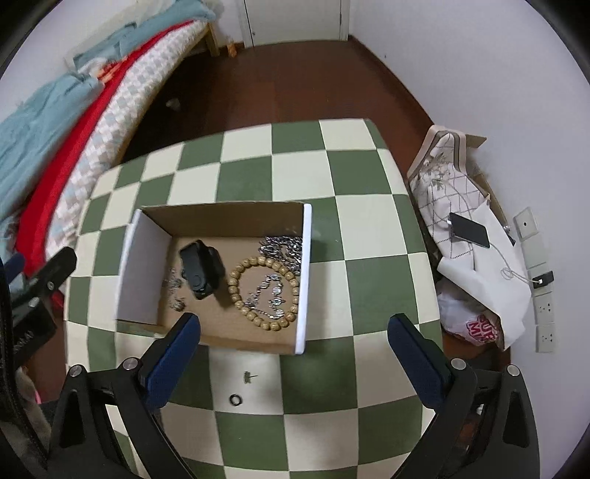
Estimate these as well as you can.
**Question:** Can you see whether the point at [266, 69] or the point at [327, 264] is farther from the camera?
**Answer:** the point at [266, 69]

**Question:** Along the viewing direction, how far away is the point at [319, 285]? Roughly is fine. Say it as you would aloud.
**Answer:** two hundred thirty-two millimetres

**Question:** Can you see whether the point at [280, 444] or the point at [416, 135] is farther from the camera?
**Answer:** the point at [416, 135]

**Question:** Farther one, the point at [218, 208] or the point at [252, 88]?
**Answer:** the point at [252, 88]

